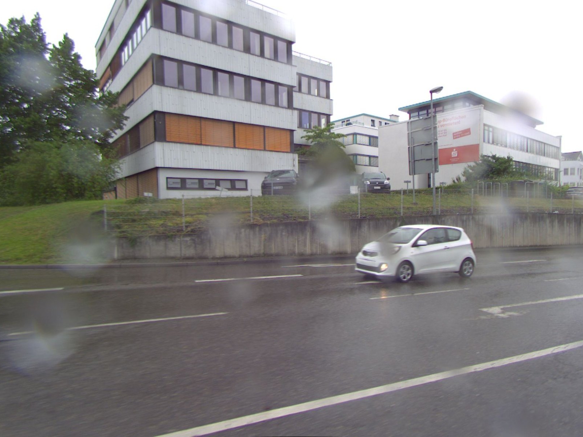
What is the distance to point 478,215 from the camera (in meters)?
19.3

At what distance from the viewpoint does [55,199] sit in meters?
16.7

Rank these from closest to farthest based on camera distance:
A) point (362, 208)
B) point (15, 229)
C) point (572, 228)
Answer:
point (15, 229)
point (362, 208)
point (572, 228)

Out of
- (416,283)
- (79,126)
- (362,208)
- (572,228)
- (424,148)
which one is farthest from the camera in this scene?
(572,228)

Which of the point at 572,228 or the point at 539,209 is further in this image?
the point at 572,228

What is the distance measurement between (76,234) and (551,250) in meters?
26.1

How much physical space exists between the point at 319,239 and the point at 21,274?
405 inches

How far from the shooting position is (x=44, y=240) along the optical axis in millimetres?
12169

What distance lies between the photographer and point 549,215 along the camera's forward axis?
22.4 meters

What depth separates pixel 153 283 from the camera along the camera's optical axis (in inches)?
483

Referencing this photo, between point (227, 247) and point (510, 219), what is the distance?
663 inches

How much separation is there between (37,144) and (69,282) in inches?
317

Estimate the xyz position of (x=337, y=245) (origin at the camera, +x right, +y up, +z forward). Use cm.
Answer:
(199, -111, 1531)

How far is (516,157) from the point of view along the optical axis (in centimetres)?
4635

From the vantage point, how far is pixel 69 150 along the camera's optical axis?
668 inches

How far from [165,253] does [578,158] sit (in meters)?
95.5

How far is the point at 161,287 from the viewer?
12.4 metres

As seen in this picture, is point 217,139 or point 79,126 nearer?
point 79,126

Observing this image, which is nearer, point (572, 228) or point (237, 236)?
point (237, 236)

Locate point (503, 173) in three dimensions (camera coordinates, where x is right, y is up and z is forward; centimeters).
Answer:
(2160, 443, 3608)

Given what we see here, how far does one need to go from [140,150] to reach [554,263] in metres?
22.7

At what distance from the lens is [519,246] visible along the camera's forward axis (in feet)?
66.1

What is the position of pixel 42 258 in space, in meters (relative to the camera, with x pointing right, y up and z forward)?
(-7.79, -1.19, 11.38)
